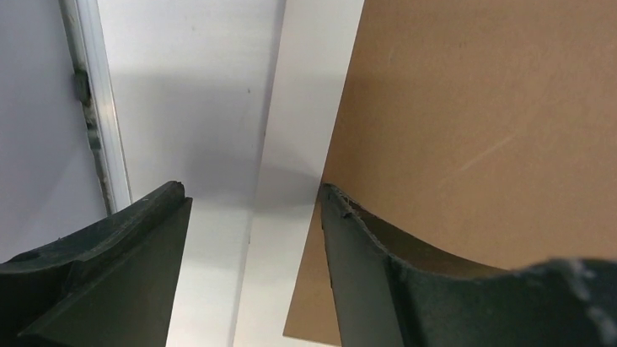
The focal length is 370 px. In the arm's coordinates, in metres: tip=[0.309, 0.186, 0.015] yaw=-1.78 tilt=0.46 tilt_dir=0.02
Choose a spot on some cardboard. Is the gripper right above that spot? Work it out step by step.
Cardboard: pixel (475, 152)
Going straight down, the gripper lands at: (254, 180)
Gap right in the picture ≈ 0.085 m
Gap up in the picture ≈ 0.020 m
Picture right, in the arm's axes = (cos(yaw), sin(yaw)) = (cos(-1.78), sin(-1.78)) = (-0.208, -0.978)
Picture up, in the arm's axes = (-sin(yaw), cos(yaw)) = (0.978, -0.208)
Move = gap right · picture right + gap up · picture up = 0.085 · (-0.208, -0.978) + 0.020 · (0.978, -0.208) = (0.002, -0.087) m
Target = tip + move = (0.309, 0.186) + (0.002, -0.087) = (0.311, 0.099) m
Distance to move = √(0.002² + (-0.087)²) = 0.087 m
Lined up (within 0.02 m)? 0.087 ≥ 0.02, so no
